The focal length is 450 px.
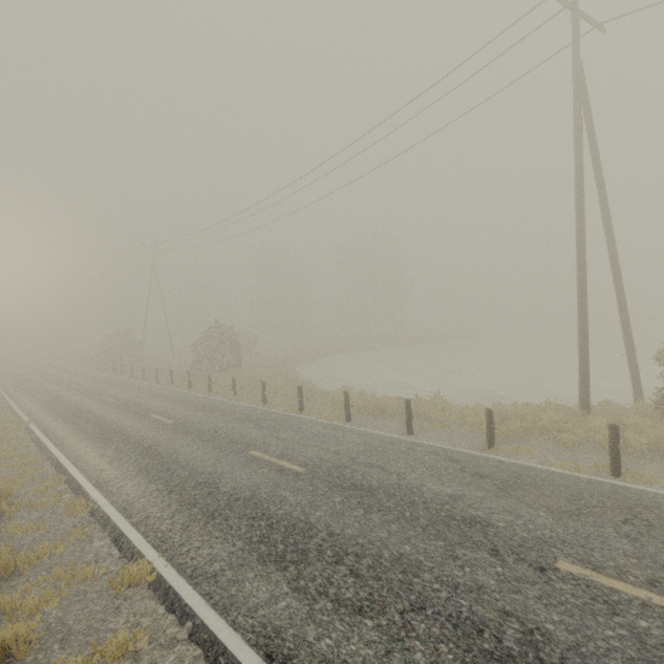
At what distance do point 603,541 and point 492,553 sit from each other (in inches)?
61.5

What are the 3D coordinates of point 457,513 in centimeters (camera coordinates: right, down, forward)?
(197, 292, 741)

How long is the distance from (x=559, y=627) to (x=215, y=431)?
10.7 meters

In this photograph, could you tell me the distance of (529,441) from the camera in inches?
474

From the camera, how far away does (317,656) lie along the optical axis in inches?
180

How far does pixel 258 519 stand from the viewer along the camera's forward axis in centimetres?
760

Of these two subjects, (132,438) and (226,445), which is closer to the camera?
(226,445)

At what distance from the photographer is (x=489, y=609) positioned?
5096mm

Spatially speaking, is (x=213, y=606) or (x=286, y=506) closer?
(x=213, y=606)

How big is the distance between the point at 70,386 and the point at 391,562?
28.2m

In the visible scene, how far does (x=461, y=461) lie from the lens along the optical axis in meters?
10.1

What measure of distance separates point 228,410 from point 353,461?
832 cm

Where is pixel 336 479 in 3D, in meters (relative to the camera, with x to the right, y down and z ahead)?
(0.06, 2.99, 9.15)

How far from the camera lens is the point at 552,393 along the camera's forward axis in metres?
19.7

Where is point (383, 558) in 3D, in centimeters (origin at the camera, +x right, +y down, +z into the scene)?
(67, 307, 621)

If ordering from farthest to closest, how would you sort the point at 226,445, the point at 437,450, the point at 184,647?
the point at 226,445 → the point at 437,450 → the point at 184,647

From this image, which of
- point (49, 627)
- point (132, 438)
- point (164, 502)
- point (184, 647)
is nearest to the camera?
point (184, 647)

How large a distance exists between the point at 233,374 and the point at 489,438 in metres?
19.6

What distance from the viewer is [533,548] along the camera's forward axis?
6292 mm

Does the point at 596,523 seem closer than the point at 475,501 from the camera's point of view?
Yes

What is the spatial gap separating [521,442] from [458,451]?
6.78 ft
